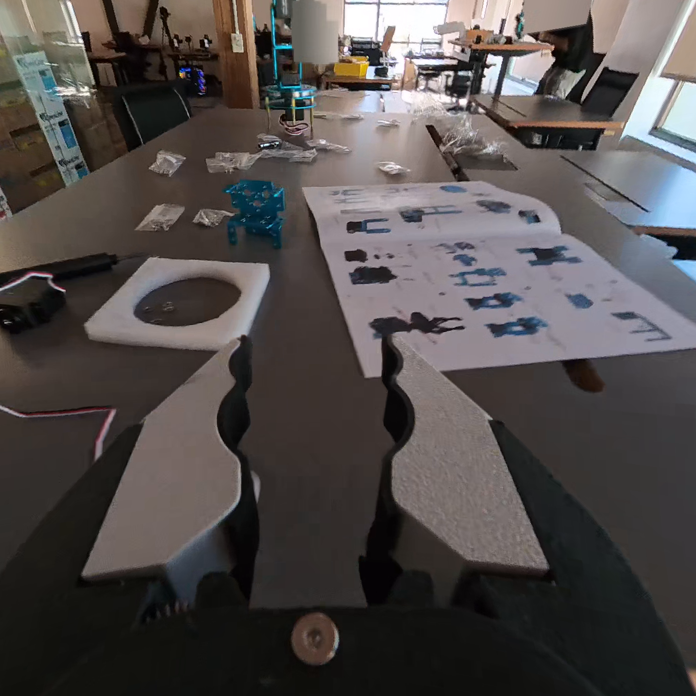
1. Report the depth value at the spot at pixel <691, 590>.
6.9 inches
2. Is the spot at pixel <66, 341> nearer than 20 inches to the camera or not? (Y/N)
Y
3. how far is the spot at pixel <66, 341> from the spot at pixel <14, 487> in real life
5.0 inches
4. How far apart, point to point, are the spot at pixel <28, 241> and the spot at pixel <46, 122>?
152.1 inches
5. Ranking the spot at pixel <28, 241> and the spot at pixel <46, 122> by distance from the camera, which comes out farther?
The spot at pixel <46, 122>
